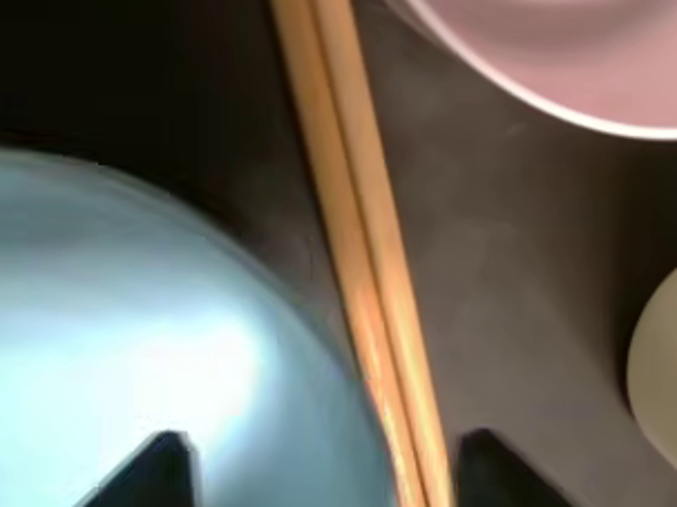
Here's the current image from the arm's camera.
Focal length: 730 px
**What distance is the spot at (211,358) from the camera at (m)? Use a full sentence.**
The estimated depth of the spot at (211,358) from the camera is 0.132 metres.

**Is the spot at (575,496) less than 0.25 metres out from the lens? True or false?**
True

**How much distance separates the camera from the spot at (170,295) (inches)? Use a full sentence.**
Measured from the camera, the spot at (170,295) is 5.0 inches away.

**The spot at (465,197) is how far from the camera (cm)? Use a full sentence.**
Relative to the camera, the spot at (465,197) sits at a depth of 16.0 centimetres.

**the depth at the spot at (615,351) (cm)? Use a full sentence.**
The distance between the lens and the spot at (615,351) is 17.8 centimetres.

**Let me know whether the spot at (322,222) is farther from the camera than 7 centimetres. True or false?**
True

